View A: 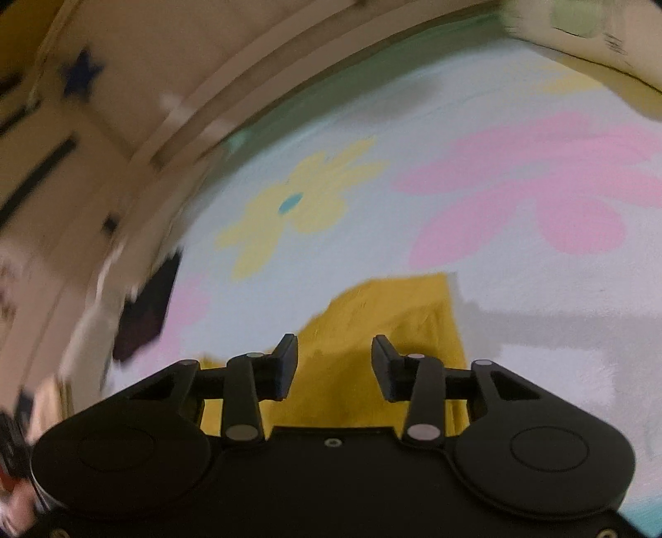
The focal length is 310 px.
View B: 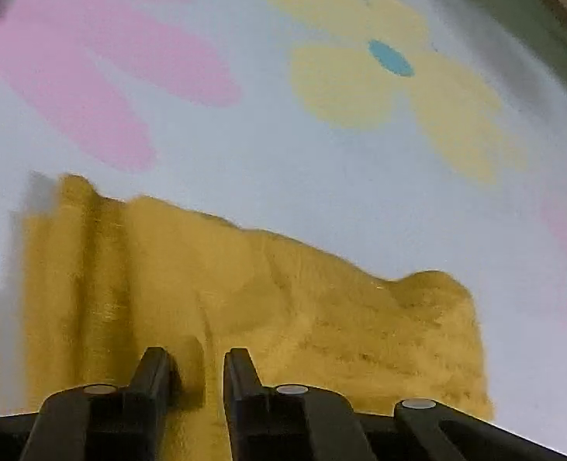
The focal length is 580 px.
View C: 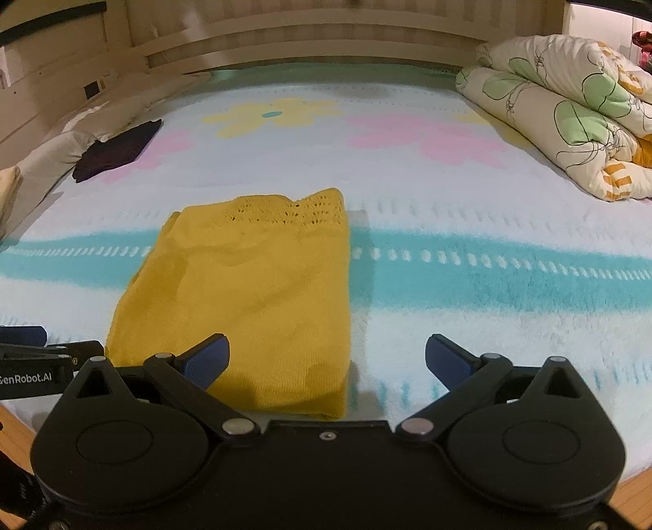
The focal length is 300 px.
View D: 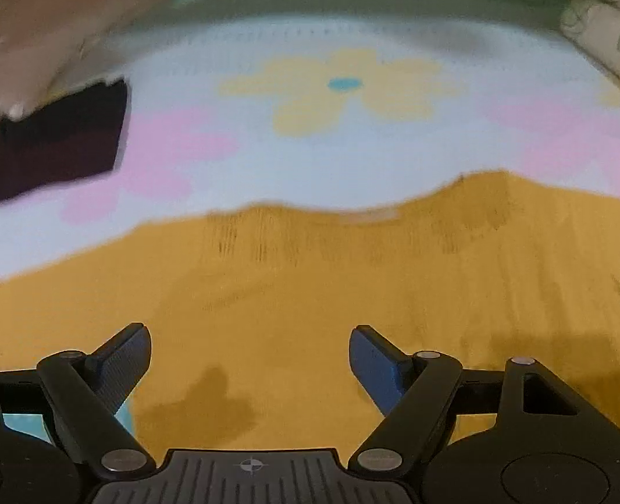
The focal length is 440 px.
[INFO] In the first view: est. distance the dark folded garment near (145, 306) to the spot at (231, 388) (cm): 65
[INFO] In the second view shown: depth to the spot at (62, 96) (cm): 26
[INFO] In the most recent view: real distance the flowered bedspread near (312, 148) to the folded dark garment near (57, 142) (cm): 30
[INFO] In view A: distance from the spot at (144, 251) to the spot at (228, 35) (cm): 72
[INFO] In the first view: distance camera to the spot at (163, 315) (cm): 53
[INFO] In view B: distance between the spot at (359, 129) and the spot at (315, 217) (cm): 10
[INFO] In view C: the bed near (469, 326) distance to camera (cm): 23
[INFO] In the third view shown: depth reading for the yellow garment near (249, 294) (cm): 22
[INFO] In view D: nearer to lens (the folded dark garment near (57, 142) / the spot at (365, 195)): spot at (365, 195)
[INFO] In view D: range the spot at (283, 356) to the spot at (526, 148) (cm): 34
